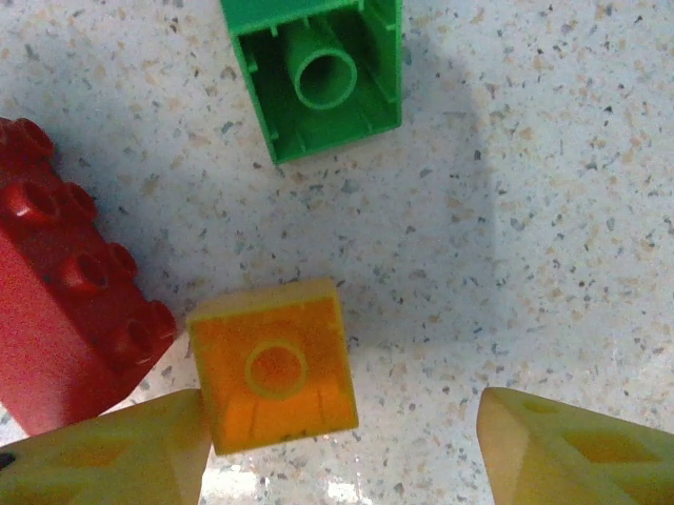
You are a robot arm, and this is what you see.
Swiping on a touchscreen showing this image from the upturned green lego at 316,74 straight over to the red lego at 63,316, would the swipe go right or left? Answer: Left.
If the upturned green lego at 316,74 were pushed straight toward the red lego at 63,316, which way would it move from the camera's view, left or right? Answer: Left.
